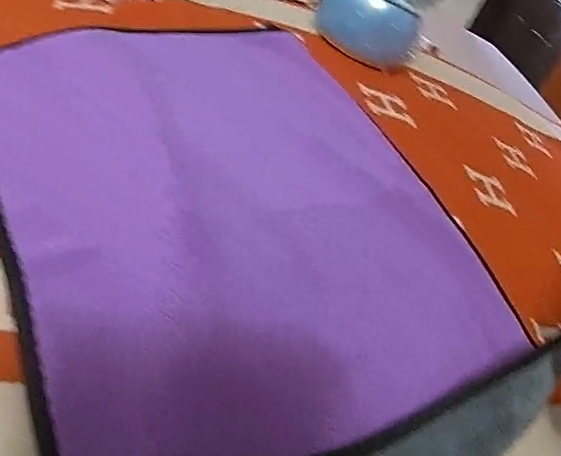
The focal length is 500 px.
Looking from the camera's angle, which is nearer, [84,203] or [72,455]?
[72,455]

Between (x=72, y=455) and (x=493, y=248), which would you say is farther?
(x=493, y=248)

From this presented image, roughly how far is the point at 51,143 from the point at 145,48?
125mm

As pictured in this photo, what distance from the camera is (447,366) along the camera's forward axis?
246mm

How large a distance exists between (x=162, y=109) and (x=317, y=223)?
109mm

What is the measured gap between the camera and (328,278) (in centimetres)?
24.7

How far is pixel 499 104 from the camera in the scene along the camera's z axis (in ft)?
1.979

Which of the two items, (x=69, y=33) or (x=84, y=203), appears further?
(x=69, y=33)

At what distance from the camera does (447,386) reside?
9.31 inches

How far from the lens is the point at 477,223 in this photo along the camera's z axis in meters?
0.362

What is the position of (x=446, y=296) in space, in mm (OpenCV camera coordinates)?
(98, 35, 281)

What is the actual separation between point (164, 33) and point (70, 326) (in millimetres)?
255

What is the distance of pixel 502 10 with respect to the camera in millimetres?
2939

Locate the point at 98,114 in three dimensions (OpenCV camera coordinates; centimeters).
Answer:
(-9.5, -6.5, 25.8)

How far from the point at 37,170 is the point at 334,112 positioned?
0.713 feet

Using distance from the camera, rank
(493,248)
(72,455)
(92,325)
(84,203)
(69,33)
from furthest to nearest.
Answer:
(493,248), (69,33), (84,203), (92,325), (72,455)

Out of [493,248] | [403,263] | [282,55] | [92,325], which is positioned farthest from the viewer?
[282,55]

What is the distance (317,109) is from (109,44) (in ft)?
0.482

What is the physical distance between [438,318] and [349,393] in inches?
3.37

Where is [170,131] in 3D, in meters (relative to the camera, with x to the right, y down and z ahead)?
(-0.058, -0.054, 0.270)

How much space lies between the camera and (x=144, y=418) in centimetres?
16.1

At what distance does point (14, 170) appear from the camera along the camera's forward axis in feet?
0.701

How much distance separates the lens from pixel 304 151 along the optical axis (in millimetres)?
311
